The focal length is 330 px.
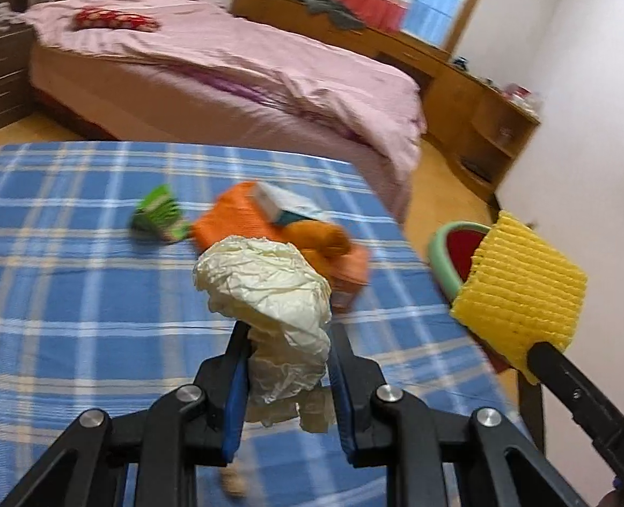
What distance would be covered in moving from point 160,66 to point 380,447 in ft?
4.046

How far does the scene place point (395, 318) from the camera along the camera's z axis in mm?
323

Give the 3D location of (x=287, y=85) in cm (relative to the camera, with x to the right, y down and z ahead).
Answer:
(-6.8, -50.8, 90.4)

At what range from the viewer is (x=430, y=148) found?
283.6cm

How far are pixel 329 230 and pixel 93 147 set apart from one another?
33.2cm

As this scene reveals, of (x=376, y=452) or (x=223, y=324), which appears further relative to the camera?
(x=223, y=324)

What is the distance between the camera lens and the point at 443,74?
255.9 centimetres

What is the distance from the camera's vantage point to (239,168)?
0.421 m

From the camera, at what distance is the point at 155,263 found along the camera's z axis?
0.879 ft

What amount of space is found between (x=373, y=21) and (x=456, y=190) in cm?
195.3

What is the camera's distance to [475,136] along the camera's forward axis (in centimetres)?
245.8

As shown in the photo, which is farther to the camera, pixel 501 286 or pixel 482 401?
pixel 482 401

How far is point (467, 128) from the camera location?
8.145 feet

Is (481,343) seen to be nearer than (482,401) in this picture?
No

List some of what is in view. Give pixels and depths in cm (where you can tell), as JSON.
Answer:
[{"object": "green packet", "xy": [158, 214], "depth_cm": 29.8}, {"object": "small box", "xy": [286, 204], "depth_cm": 31.7}, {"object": "small scrap", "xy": [233, 480], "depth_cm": 16.3}, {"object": "sleeve", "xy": [520, 289], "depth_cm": 15.5}, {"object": "bin", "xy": [453, 247]}, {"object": "pink bed", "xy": [217, 70], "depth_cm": 91.6}]

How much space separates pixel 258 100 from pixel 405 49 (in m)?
2.465

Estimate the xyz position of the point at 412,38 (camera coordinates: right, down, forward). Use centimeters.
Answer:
(109.8, -224.7, 282.5)

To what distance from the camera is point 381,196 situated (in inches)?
36.46
